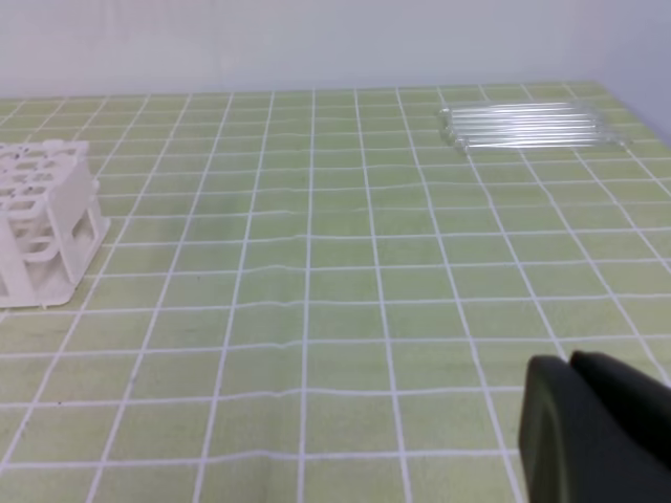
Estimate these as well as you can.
Q1. If you measured straight from pixel 418,219 to pixel 280,245 with a ruler, what would you get?
A1. 0.107 meters.

Q2. If you measured straight from pixel 623,44 to pixel 28,188 with a ruler, what would you get?
A2. 0.637 meters.

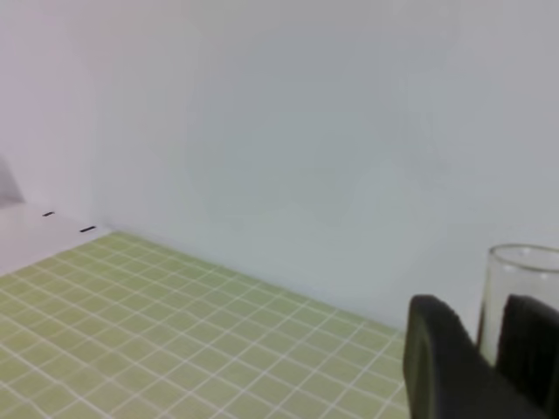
Q3. If you measured straight from pixel 193,344 to pixel 143,98 with a ruler, what would you get?
A3. 0.443 meters.

Q4. If you measured straight from pixel 93,254 to pixel 507,52 with a ruler, what would you get?
A4. 0.729 meters.

